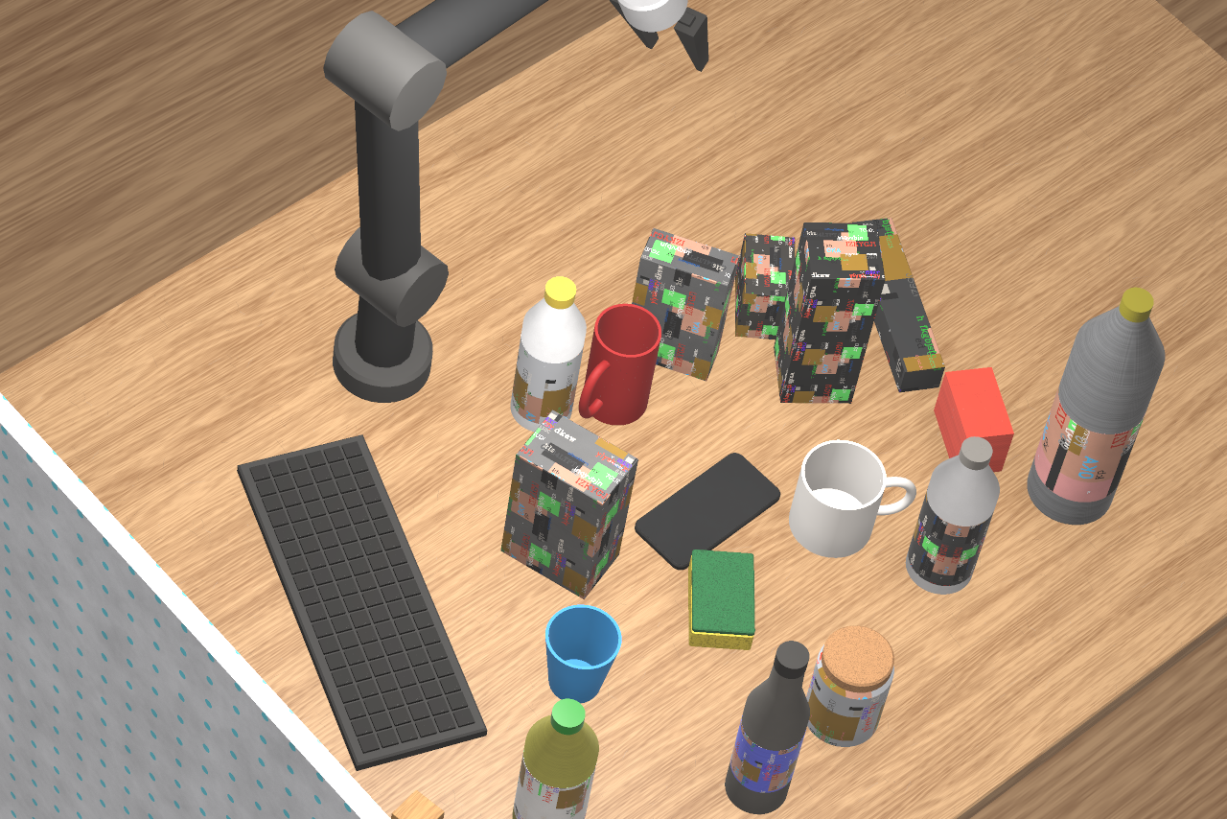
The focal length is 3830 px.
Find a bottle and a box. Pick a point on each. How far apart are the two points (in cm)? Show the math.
Bottle: at (954, 520), depth: about 367.0 cm
Box: at (762, 284), depth: about 388.2 cm
Offset in the image plane: about 29.1 cm
Depth offset = 388.2 - 367.0 = 21.2 cm
Straight-line distance = sqrt(offset in the image plane^2 + depth offset^2) = sqrt(29.1^2 + 21.2^2) = 36.0 cm
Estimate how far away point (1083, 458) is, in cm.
375.0
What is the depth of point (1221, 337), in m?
4.00
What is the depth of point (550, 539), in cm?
367.8
